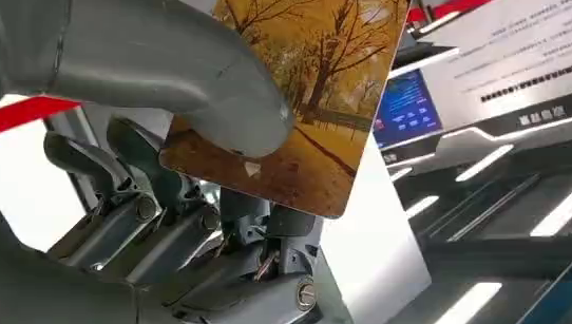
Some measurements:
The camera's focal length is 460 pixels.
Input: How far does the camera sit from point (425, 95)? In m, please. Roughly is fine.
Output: around 6.3 meters
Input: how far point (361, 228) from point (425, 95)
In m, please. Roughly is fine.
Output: around 3.5 meters
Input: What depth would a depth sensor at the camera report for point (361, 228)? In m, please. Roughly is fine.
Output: around 3.5 meters
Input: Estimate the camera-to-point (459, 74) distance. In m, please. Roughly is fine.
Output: around 6.3 meters
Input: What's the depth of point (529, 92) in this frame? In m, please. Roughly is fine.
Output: around 5.9 meters
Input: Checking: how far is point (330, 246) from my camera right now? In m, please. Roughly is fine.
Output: around 3.3 meters
